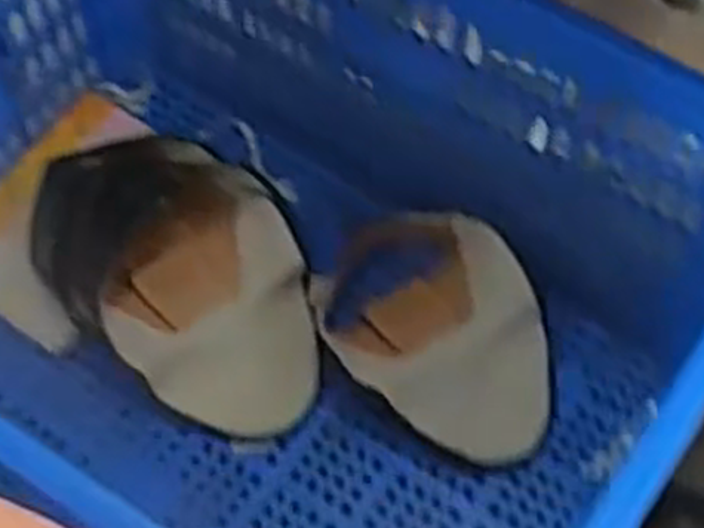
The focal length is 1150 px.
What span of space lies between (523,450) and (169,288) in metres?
0.297

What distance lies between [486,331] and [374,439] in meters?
0.119

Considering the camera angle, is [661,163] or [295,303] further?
[295,303]

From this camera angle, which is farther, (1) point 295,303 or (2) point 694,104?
(1) point 295,303

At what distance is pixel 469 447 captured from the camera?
0.843 meters

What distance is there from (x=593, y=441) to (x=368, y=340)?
19.0cm

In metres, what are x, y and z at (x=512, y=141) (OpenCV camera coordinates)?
(0.112, -0.085, 0.813)

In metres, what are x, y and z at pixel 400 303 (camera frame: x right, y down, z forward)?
(0.039, 0.031, 0.911)

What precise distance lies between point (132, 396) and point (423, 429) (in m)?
0.225

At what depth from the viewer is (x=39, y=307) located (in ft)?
2.970

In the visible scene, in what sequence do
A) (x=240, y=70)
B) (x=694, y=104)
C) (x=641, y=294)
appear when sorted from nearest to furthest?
(x=694, y=104) → (x=641, y=294) → (x=240, y=70)

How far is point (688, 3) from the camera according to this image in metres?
1.240

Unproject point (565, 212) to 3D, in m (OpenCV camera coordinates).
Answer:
(0.154, -0.036, 0.834)

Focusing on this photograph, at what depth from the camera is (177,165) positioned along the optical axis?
89.6 cm

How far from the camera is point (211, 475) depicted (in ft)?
2.826

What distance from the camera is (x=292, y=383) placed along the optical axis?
0.889 meters

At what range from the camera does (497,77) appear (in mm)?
773

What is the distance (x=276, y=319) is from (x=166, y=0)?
0.907ft

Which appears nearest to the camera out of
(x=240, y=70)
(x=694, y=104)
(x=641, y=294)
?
(x=694, y=104)

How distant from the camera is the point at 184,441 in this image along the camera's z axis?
87.2cm

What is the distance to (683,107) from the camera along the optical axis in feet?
2.292

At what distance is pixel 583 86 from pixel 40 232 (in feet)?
1.412
